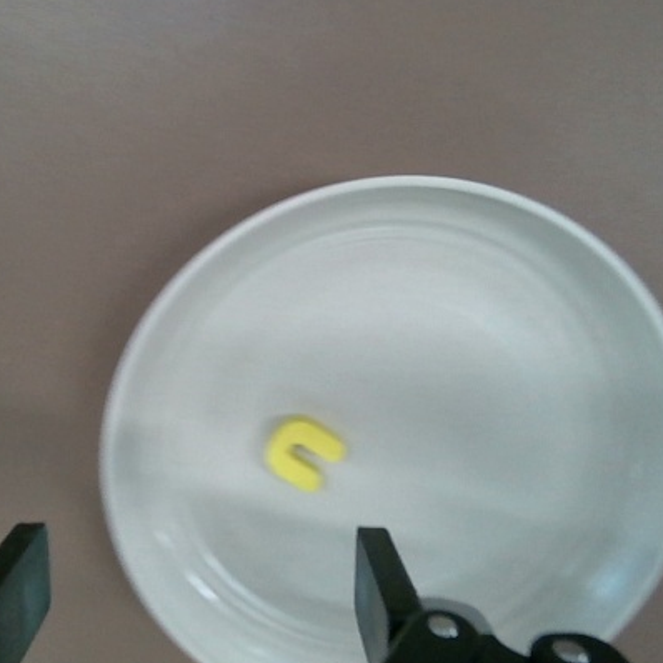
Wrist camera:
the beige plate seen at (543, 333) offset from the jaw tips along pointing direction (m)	0.065
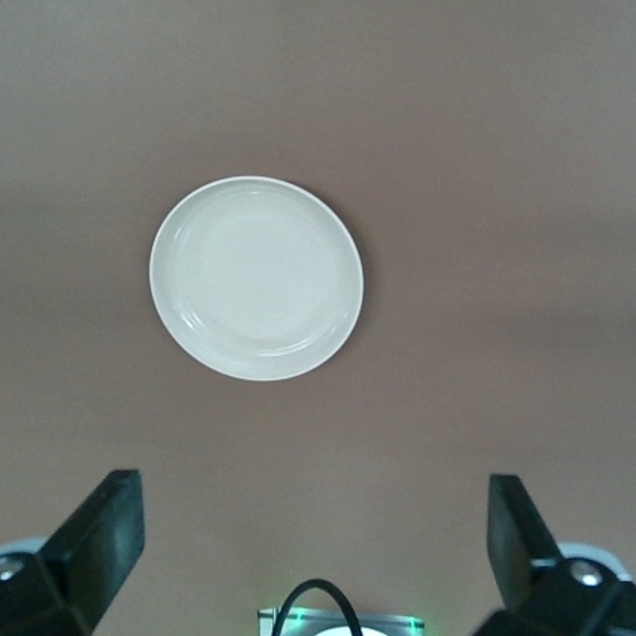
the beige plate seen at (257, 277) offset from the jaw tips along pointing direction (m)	0.405
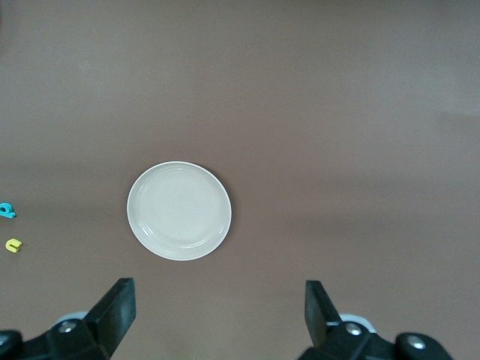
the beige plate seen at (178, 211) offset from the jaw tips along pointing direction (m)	0.407
